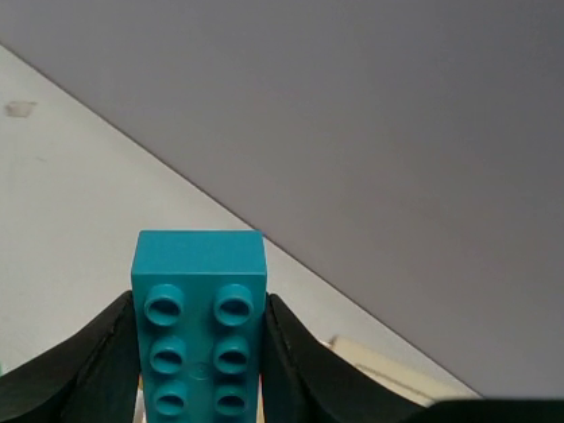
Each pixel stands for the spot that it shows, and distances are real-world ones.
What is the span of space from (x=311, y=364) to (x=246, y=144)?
14.95 inches

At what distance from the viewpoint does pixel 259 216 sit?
51.9 centimetres

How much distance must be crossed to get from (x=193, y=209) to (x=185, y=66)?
149 mm

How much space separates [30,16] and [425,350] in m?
0.507

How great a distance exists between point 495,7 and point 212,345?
24.1 centimetres

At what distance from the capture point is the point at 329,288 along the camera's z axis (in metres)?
0.526

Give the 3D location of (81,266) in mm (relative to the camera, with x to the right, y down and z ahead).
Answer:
(-184, 50, 467)

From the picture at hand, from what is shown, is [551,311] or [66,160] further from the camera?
[66,160]

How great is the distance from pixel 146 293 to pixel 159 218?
0.401 metres

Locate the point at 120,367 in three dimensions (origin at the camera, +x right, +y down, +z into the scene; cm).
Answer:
(-3.4, 3.3, 10.8)

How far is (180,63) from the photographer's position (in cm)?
44.1

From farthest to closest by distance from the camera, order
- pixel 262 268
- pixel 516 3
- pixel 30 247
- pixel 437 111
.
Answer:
pixel 30 247 > pixel 437 111 > pixel 516 3 > pixel 262 268

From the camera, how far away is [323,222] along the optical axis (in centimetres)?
47.3

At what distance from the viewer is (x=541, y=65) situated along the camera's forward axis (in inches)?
11.52

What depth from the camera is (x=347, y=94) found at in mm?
371

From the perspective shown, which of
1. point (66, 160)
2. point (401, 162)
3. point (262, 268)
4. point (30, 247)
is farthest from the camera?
point (66, 160)

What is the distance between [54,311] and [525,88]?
387 millimetres

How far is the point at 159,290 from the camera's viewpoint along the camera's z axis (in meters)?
0.120

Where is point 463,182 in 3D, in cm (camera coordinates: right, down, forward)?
(11.9, -1.9, 36.7)

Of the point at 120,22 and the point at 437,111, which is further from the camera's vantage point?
the point at 120,22

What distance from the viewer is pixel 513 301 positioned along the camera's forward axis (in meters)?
0.412

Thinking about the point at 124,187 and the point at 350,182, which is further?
the point at 124,187

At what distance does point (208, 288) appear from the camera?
4.80 inches
